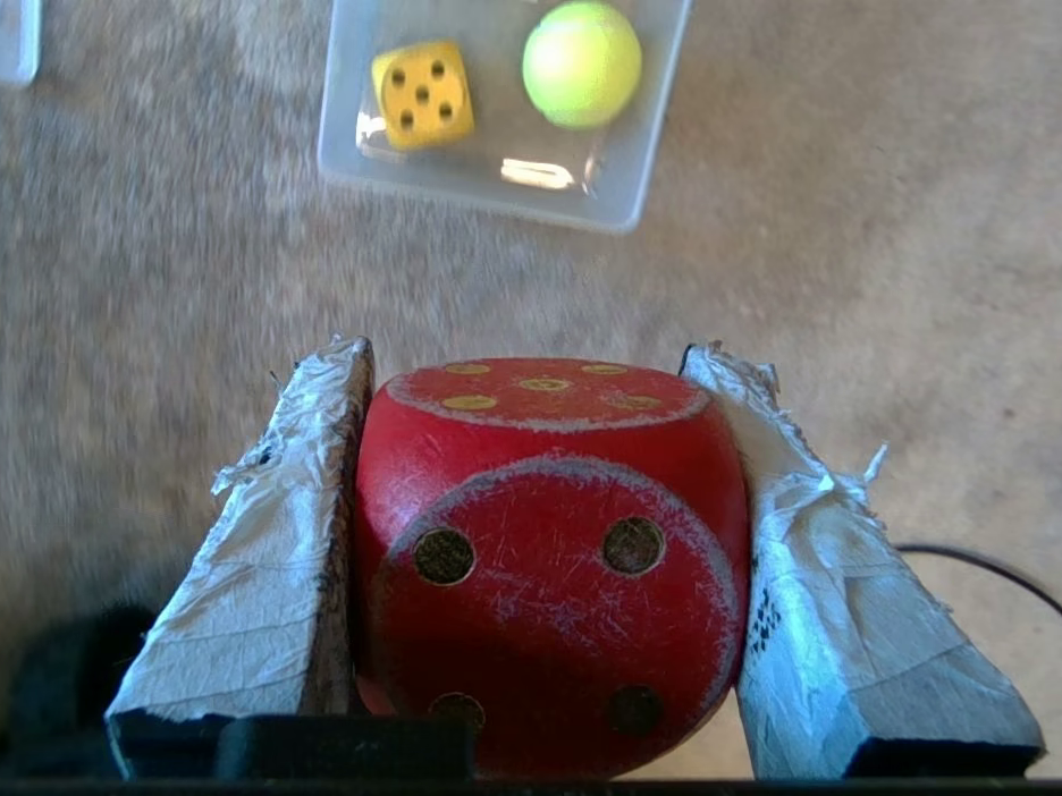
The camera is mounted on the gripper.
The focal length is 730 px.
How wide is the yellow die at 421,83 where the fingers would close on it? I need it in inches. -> 2.0 inches
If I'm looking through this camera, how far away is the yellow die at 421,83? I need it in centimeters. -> 41.1 centimeters
